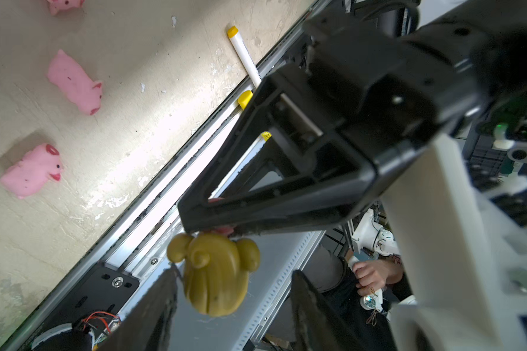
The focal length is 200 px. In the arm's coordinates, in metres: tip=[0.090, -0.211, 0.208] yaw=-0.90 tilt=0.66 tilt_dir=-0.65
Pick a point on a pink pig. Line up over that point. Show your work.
Pink pig: pixel (25, 177)
Where the gripper would land: (233, 283)
Offset right in the picture ≈ -0.088 m
Offset up in the picture ≈ 0.018 m
Picture right, in the arm's axes = (cos(yaw), sin(yaw)) = (cos(-0.90), sin(-0.90)) = (0.622, -0.783)
Picture up, in the arm's axes = (-sin(yaw), cos(yaw)) = (0.783, 0.622)
Move = offset right * picture right + offset up * picture up = -0.088 * (0.622, -0.783) + 0.018 * (0.783, 0.622) = (-0.041, 0.080) m
Target = tip + move = (0.090, -0.211) + (-0.041, 0.080) = (0.049, -0.131) m
Length of the move = sqrt((-0.041)^2 + 0.080^2) = 0.090 m
Lined up before the move (within 0.02 m)? 0.090 >= 0.02, so no
